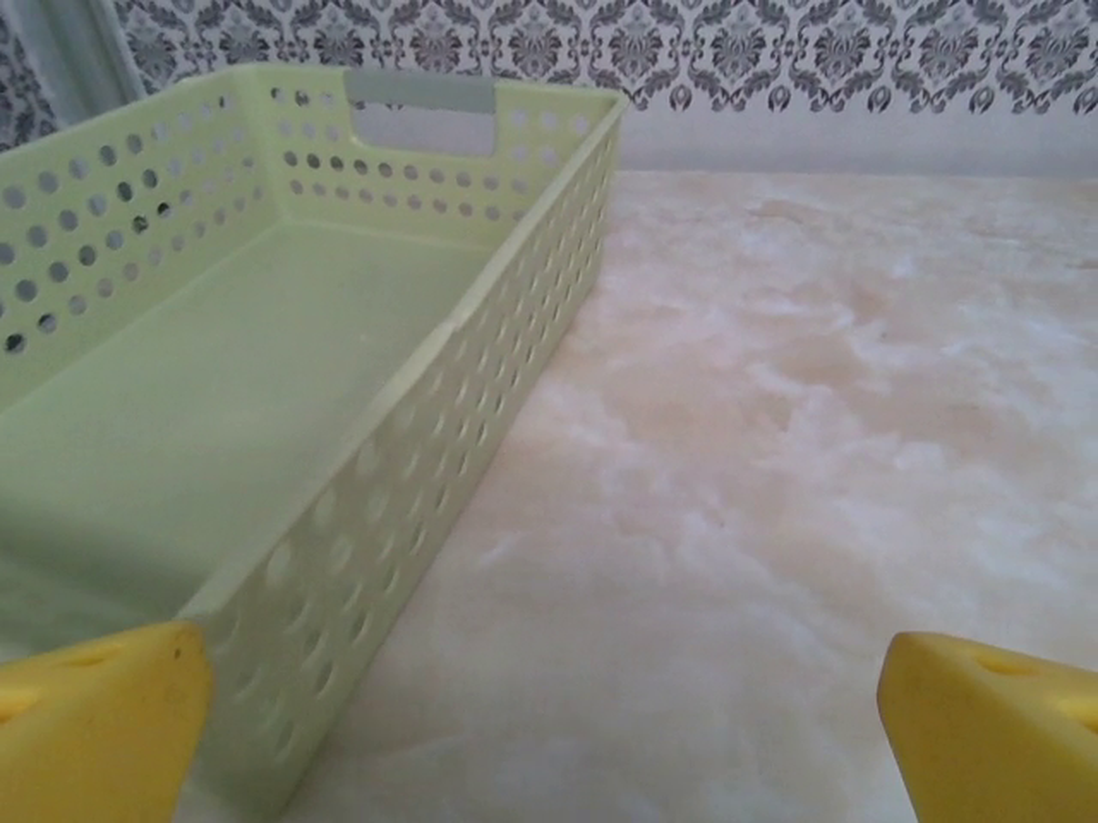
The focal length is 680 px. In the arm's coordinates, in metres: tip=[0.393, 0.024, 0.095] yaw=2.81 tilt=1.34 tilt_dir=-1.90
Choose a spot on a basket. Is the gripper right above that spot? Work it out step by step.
Basket: at (429, 463)
Spot straight below the gripper: below the image
Gap right in the image ~ -0.030 m
Gap up in the image ~ 0.078 m
Image right, in the arm's axes = (cos(yaw), sin(yaw)) = (cos(2.81), sin(2.81)) = (-0.946, 0.326)
Image up, in the arm's axes = (-sin(yaw), cos(yaw)) = (-0.326, -0.946)
Move = gap right * image right + gap up * image up = -0.030 * (-0.946, 0.326) + 0.078 * (-0.326, -0.946) = (0.003, -0.084) m
Target = tip + move = (0.393, 0.024) + (0.003, -0.084) = (0.396, -0.060) m
Length of the move = sqrt(0.003**2 + (-0.084)**2) = 0.084 m
Lined up (within 0.02 m)? 0.084 >= 0.02, so no
